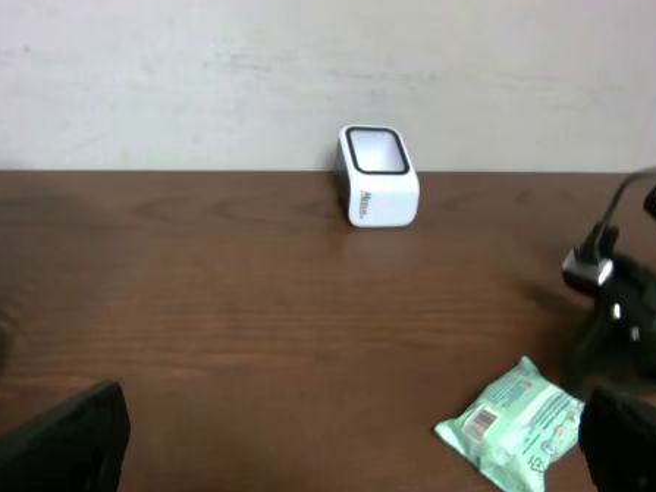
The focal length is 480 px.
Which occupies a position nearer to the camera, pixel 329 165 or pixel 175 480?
pixel 175 480

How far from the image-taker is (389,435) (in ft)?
1.187

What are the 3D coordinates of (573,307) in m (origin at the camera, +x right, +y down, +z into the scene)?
(0.271, 0.068, 0.512)

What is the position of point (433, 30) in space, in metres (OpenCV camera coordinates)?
(0.140, -0.285, 0.619)

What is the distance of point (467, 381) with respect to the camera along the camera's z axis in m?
0.413

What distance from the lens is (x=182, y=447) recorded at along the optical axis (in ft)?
1.105

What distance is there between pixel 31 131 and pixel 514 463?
2.078 ft

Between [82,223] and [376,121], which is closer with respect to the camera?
[82,223]

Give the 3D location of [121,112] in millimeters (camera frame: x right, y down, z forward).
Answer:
(-257, -167, 603)

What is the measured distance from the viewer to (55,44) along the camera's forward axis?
21.52 inches

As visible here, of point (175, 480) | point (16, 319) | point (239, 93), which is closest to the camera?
point (175, 480)

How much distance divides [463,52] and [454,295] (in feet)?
1.155

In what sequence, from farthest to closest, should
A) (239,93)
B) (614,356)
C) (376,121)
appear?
(376,121)
(239,93)
(614,356)

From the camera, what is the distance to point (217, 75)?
1.967 feet

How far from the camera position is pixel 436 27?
0.618 metres

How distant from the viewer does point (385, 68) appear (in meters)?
0.635

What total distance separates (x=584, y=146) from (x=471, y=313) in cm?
47.1

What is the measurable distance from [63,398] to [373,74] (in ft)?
1.678

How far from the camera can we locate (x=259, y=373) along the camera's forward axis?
39.6cm

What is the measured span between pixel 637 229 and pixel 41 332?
2.449 feet

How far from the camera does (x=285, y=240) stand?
55.4 cm

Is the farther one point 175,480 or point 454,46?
point 454,46

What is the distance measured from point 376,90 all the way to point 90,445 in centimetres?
62.4
